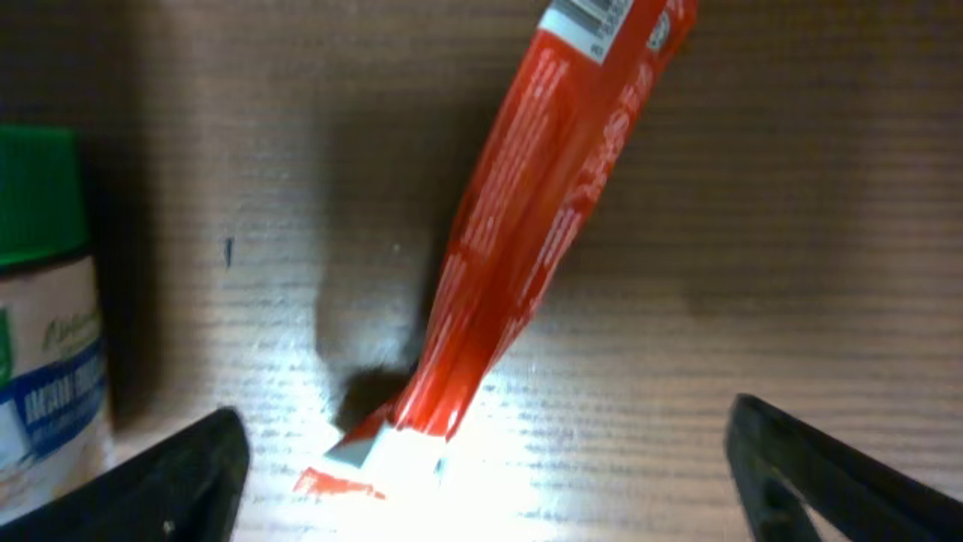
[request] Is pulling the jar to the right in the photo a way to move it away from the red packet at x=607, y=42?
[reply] no
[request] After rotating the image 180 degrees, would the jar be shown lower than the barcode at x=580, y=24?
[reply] no
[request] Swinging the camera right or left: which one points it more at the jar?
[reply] left
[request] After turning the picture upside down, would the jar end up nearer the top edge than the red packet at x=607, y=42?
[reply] yes
